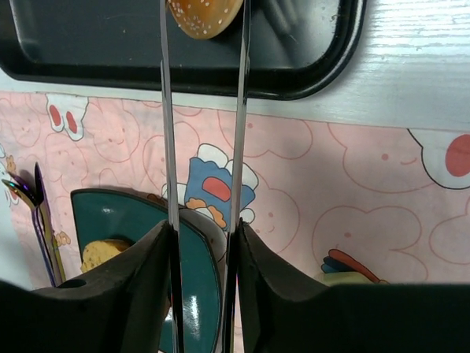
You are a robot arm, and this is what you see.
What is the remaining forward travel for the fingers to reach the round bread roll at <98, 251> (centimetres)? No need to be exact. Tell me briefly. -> 7cm forward.
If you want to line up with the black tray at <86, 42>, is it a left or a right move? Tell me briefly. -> The black tray? left.
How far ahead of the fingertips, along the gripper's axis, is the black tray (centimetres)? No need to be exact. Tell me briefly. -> 19cm from the fingertips.
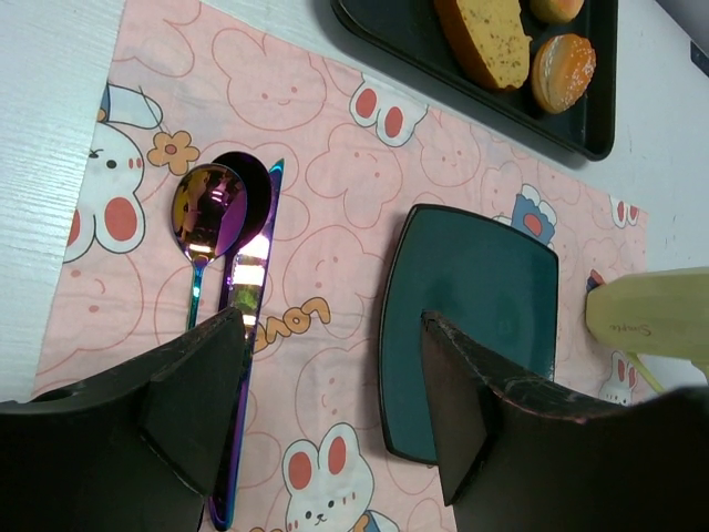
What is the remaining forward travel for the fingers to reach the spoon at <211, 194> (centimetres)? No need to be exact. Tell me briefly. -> 9cm forward.
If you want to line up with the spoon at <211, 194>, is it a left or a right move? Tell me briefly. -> The spoon at <211, 194>? left.
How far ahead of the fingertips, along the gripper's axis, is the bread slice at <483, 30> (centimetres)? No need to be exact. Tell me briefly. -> 29cm from the fingertips.
